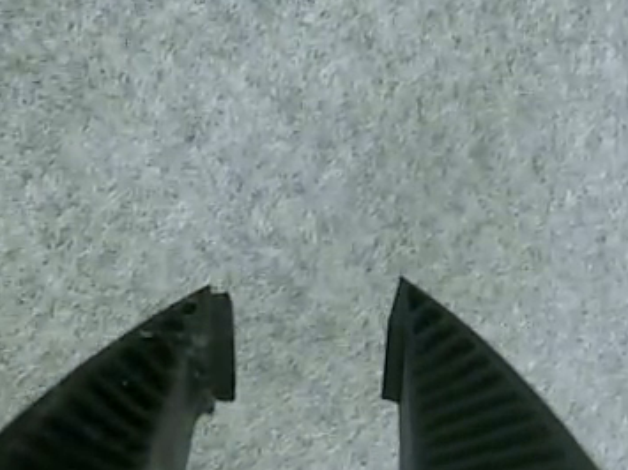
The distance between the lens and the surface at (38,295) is 236mm.
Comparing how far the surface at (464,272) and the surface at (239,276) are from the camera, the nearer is the surface at (239,276).
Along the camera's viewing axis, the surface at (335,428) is 304mm out.
